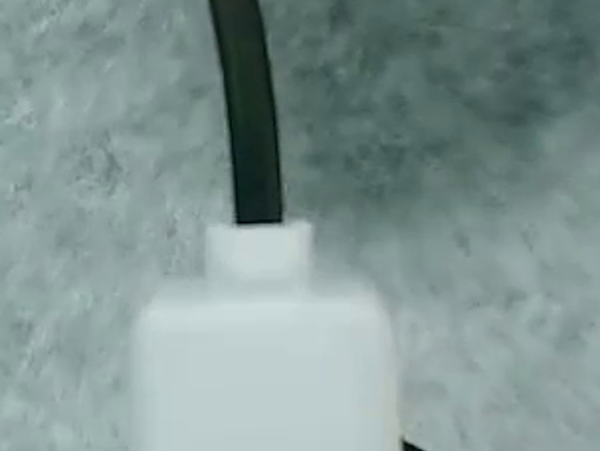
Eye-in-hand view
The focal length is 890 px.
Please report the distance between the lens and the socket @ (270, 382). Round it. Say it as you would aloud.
Ten centimetres
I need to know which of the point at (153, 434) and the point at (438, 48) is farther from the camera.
The point at (438, 48)
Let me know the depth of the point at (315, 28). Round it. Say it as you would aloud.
Seventeen centimetres
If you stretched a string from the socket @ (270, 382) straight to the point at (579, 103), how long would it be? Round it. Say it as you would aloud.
Ten centimetres
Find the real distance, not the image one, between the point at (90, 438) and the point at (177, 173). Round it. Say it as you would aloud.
Six centimetres
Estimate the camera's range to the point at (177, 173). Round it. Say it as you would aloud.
Eighteen centimetres
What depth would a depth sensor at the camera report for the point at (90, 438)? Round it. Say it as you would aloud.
Nineteen centimetres
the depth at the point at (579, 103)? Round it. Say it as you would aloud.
Seventeen centimetres
